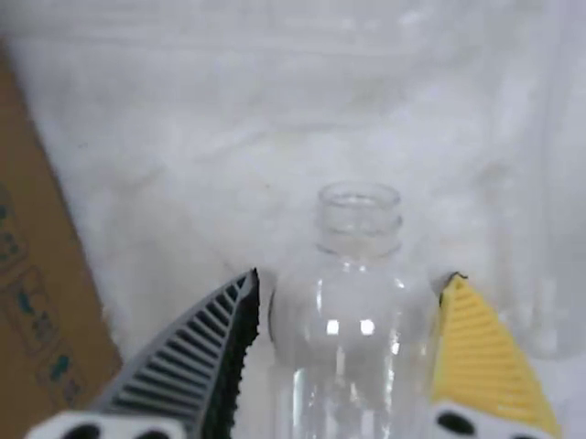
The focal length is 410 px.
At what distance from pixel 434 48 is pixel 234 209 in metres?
0.073

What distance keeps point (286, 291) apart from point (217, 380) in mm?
44

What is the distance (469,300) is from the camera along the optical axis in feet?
0.367

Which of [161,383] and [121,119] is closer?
[161,383]

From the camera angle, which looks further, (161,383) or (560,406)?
(560,406)

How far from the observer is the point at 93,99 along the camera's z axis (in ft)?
0.403

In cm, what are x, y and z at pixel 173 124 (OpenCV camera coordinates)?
(-3.6, -2.9, 12.4)

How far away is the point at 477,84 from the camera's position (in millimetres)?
111

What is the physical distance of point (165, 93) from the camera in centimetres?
12.0

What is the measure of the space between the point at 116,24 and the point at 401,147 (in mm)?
87

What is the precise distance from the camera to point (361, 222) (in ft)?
0.423

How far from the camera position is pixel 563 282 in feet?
0.413

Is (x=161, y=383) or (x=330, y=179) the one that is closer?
(x=161, y=383)

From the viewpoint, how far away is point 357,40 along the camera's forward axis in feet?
0.358

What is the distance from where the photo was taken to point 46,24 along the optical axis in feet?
0.380

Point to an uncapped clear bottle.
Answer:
(357, 347)

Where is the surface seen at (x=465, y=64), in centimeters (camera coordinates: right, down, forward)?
(4.5, -4.1, 10.9)

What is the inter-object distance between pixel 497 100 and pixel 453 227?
3.8cm
